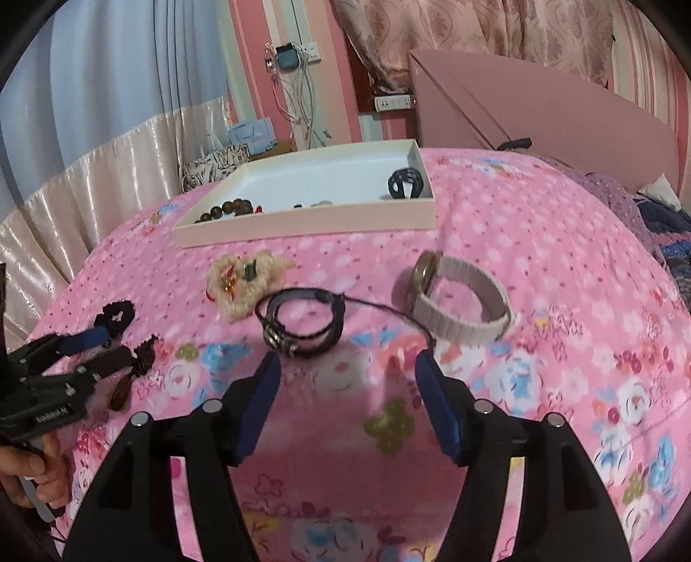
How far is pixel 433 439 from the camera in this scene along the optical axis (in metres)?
0.112

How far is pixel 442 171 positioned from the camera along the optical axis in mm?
337

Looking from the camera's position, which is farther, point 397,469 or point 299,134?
point 299,134

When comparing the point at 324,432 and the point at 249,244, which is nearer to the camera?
the point at 324,432

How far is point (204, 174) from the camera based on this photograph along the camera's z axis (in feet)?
2.353

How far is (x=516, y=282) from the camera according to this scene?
0.586ft

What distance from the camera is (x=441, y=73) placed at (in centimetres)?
70.6

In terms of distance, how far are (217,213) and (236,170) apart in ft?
0.457

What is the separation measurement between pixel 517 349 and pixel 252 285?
7.78 inches

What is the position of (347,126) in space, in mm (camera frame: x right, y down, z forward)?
(4, -654, 978)

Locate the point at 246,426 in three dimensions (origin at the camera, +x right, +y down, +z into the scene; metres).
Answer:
(-0.031, 0.044, 0.070)

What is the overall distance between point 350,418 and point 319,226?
0.191 metres

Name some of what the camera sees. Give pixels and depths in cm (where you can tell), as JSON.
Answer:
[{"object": "white tray", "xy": [311, 225], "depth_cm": 26.8}, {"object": "beige-band watch", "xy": [458, 298]}, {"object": "brown bead bracelet", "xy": [225, 210]}, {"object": "coiled black cord bracelet", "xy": [302, 324]}]

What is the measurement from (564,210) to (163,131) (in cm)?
89.8

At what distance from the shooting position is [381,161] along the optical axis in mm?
413

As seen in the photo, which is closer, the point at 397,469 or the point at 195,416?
the point at 195,416

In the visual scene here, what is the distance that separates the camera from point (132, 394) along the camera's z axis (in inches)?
6.03

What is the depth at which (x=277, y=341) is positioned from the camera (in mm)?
164
